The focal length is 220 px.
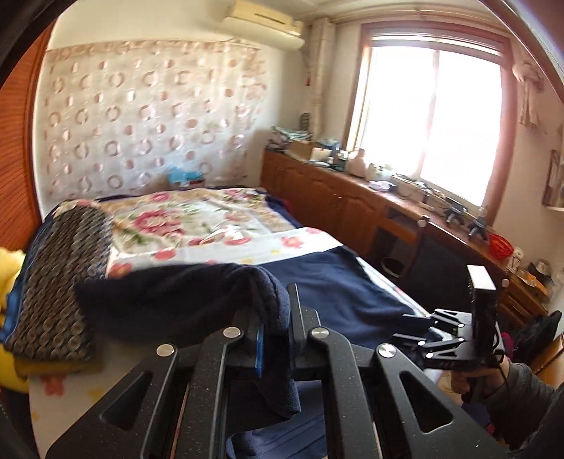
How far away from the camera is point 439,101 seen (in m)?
1.089

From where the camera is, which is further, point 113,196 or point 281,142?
point 281,142

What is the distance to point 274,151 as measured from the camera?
2.105m

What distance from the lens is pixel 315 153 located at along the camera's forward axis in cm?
173.3

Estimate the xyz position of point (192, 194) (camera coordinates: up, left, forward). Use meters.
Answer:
(0.272, 0.539, 1.286)

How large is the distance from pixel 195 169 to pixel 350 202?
1.426 meters

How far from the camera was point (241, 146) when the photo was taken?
2040mm

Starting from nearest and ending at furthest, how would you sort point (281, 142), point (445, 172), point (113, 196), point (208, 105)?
point (113, 196) < point (445, 172) < point (208, 105) < point (281, 142)

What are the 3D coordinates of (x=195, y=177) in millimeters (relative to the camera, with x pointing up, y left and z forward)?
(555, 752, 1844)

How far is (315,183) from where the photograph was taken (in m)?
1.722

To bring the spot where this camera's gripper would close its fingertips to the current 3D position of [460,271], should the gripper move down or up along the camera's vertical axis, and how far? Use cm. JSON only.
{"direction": "down", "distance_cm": 9.1}

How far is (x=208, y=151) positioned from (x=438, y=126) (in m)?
2.028

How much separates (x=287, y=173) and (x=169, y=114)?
1234 mm

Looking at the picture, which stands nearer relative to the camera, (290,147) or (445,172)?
(445,172)

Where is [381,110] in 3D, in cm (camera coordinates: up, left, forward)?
(114.2, -93.1, 155.5)

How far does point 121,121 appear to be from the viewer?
4.233ft

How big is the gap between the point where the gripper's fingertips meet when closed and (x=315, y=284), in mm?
252

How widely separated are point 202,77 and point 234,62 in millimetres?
346

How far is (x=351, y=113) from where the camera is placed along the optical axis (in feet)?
5.617

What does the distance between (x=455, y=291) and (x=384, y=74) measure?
1876 millimetres

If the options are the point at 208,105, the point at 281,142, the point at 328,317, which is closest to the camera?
the point at 328,317

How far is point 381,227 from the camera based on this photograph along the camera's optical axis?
130.8 centimetres

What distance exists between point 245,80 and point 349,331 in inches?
86.66

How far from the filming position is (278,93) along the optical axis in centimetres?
195.4

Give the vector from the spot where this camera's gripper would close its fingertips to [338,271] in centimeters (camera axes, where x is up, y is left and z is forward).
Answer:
(-3.0, -11.8, 28.0)

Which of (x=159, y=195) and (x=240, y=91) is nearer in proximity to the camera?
(x=159, y=195)

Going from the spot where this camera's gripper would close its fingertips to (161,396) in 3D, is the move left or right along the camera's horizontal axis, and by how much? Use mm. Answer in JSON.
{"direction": "left", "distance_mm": 35}
